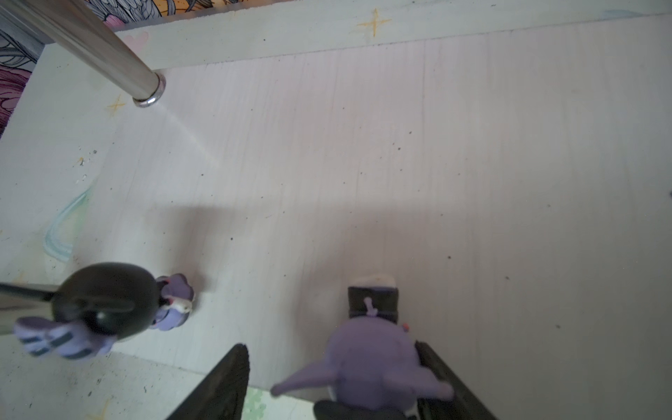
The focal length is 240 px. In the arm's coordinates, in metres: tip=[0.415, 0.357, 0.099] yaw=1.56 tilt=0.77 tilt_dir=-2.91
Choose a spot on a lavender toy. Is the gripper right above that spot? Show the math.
Lavender toy: at (369, 369)
Where the gripper would land: (327, 356)
Gap right in the picture ≈ 0.018 m
Gap up in the picture ≈ 0.001 m
Picture right, in the arm's axes = (cos(yaw), sin(yaw)) = (cos(1.56), sin(1.56)) = (0.011, 1.000)
Picture up, in the arm's axes = (-sin(yaw), cos(yaw)) = (-1.000, 0.011)
Move = gap right * picture right + gap up * picture up = 0.018 * (0.011, 1.000) + 0.001 * (-1.000, 0.011) = (-0.001, 0.018) m
New position = tip + move = (0.415, 0.357) + (-0.001, 0.018) = (0.414, 0.375) m
Length of the move = sqrt((-0.001)^2 + 0.018^2) = 0.018 m
Lined up (within 0.02 m)? 0.018 < 0.02, so yes
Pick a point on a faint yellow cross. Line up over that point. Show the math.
Faint yellow cross: at (374, 22)
Where the gripper would land: (327, 356)
Gap right in the picture ≈ 0.032 m
Gap up in the picture ≈ 0.278 m
Picture right, in the arm's axes = (cos(yaw), sin(yaw)) = (cos(1.56), sin(1.56)) = (0.011, 1.000)
Picture up, in the arm's axes = (-sin(yaw), cos(yaw)) = (-1.000, 0.011)
Move = gap right * picture right + gap up * picture up = 0.032 * (0.011, 1.000) + 0.278 * (-1.000, 0.011) = (-0.278, 0.035) m
New position = tip + move = (0.415, 0.357) + (-0.278, 0.035) = (0.137, 0.392) m
Length of the move = sqrt((-0.278)^2 + 0.035^2) = 0.280 m
Lined up before moving (within 0.02 m)? 0.280 >= 0.02, so no
